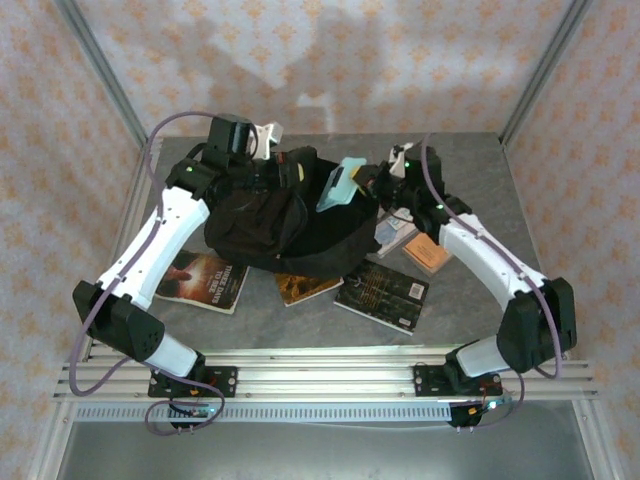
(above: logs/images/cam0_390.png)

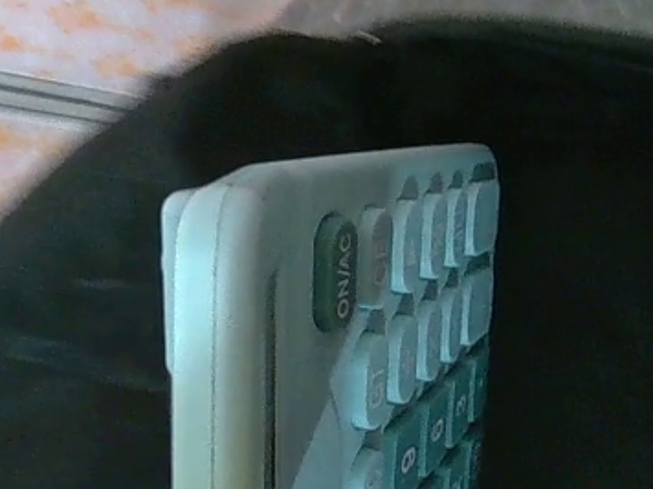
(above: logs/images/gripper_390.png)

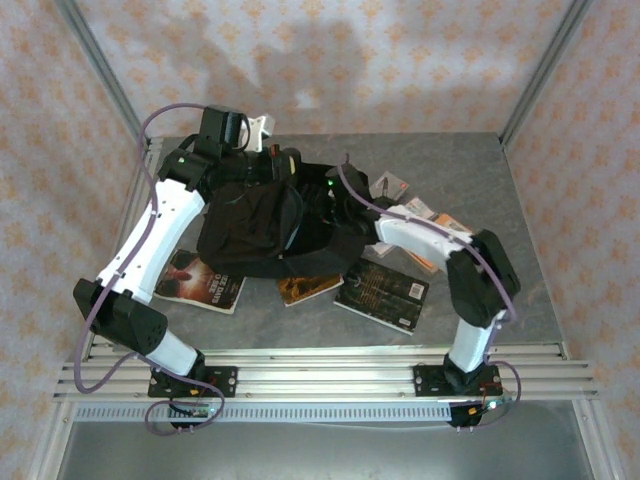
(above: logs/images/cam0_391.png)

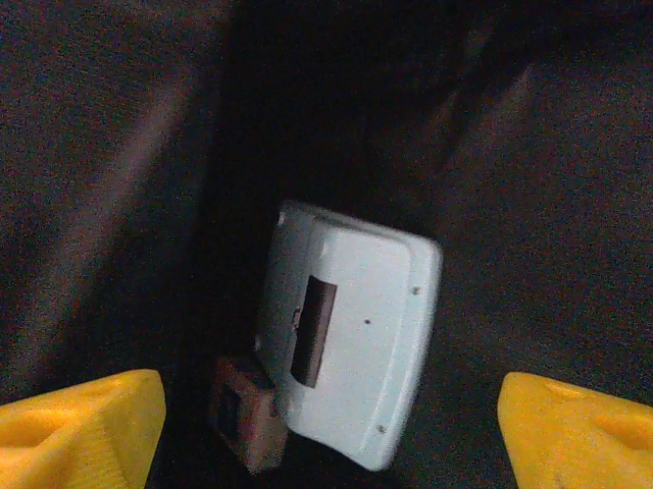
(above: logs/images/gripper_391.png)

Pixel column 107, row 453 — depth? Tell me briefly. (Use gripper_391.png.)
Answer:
Approximately 7.3 centimetres.
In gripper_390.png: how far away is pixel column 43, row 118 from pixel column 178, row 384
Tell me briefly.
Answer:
Estimated: 78.6 centimetres.
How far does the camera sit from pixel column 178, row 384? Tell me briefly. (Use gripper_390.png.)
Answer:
Depth: 6.7 centimetres.
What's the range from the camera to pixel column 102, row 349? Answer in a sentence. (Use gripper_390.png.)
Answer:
I'd say 18.3 centimetres.
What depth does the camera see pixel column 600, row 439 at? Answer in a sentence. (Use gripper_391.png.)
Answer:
That's 6.3 centimetres.
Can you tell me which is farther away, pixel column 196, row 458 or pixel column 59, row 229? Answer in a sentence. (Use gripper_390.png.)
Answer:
Pixel column 59, row 229 is the more distant one.
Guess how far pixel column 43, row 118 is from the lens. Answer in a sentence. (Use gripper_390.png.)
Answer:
Pixel column 43, row 118 sits about 77.6 centimetres away.
